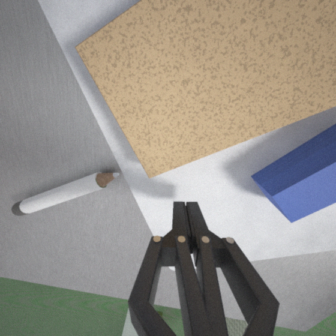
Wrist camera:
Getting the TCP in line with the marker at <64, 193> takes 0.115 metres left and 0.011 metres up.
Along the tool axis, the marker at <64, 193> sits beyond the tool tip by 0.010 metres.
